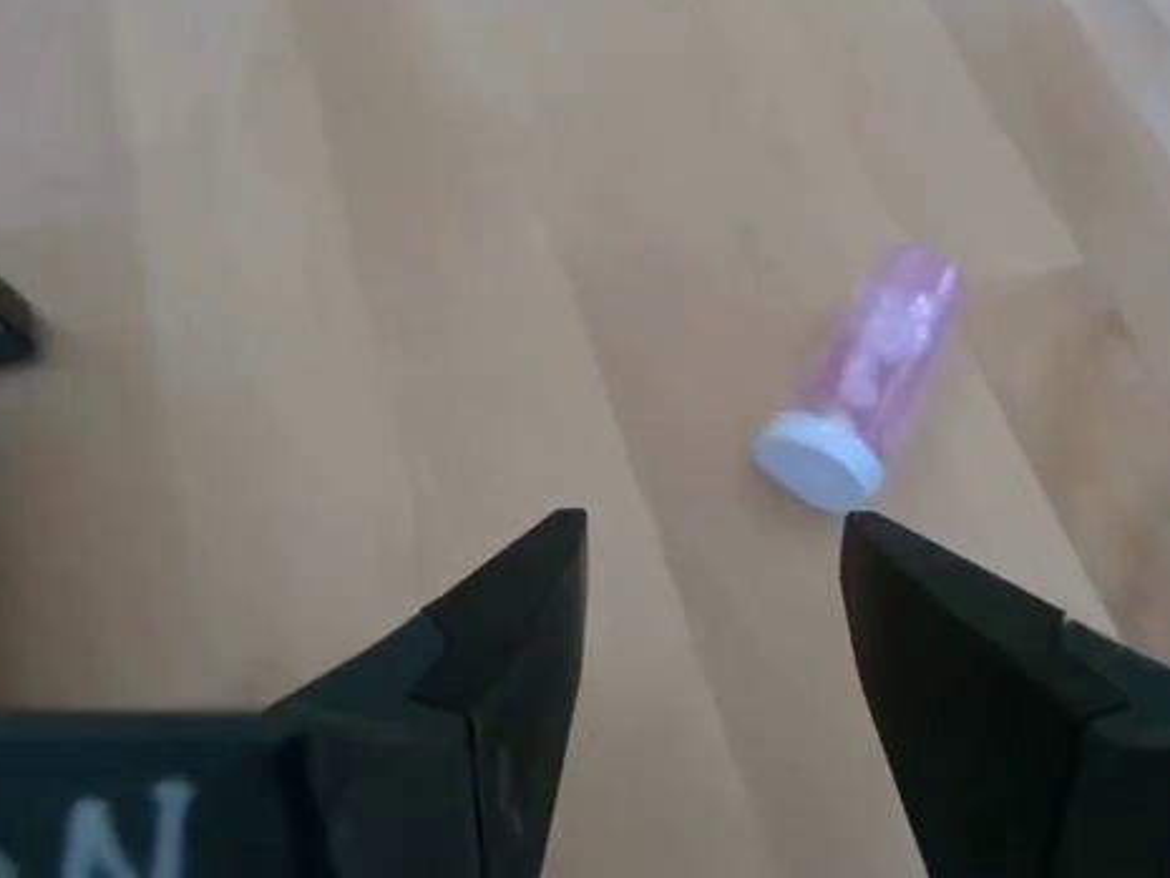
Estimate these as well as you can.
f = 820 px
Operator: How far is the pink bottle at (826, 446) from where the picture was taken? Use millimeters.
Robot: 167 mm
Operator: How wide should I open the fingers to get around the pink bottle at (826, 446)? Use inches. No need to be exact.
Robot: 1 in
